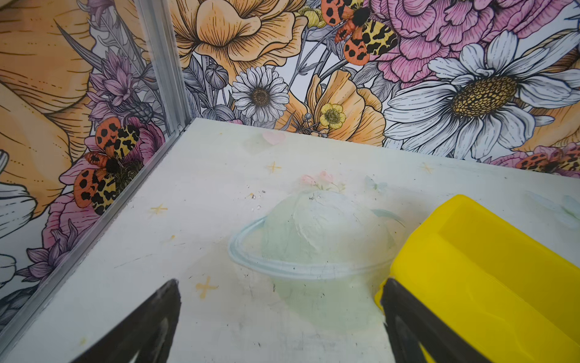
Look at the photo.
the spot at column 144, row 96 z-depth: 0.382 m
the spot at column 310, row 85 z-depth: 0.436 m
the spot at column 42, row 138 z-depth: 0.229 m
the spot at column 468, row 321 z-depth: 0.249 m
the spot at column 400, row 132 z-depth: 0.485 m
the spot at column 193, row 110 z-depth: 0.498 m
